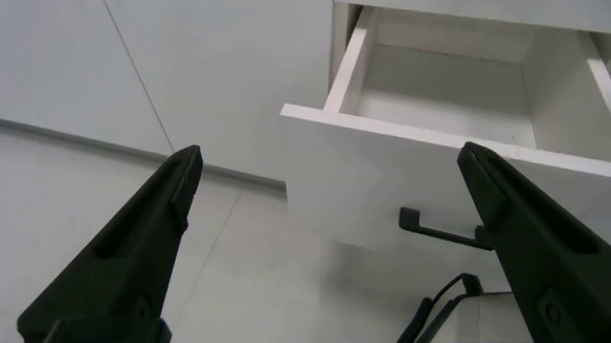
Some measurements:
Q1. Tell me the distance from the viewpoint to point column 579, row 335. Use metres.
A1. 0.073 metres

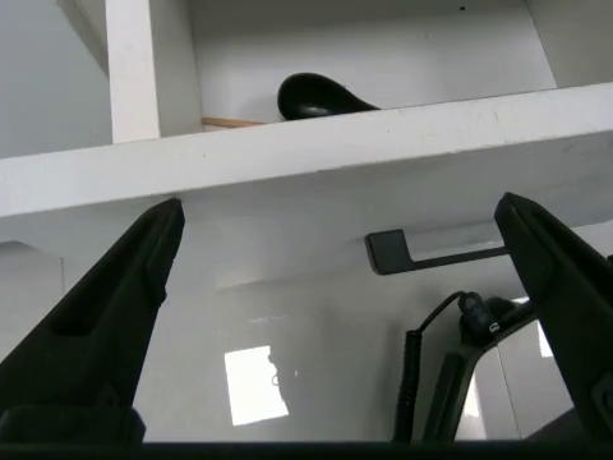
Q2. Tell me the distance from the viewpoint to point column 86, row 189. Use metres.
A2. 0.123 metres

